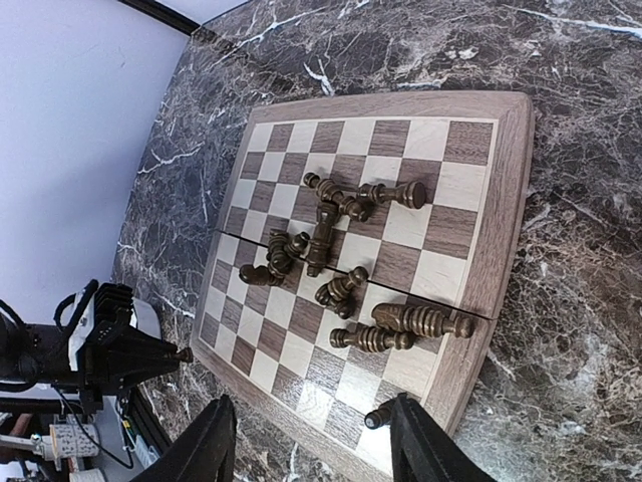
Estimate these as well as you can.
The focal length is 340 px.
camera depth of the point at x=484, y=251	18.2 centimeters
camera-to-point at x=491, y=59 distance	21.7 centimeters
the point at x=207, y=280 camera distance	36.1 centimeters
distance camera to the point at x=387, y=402	20.0 centimeters
line length the point at x=207, y=280 to the point at x=513, y=123	32.1 centimeters
the point at x=404, y=333 distance from viewpoint	19.5 centimeters
camera distance the point at x=506, y=60 minus the point at x=513, y=123	2.9 centimeters
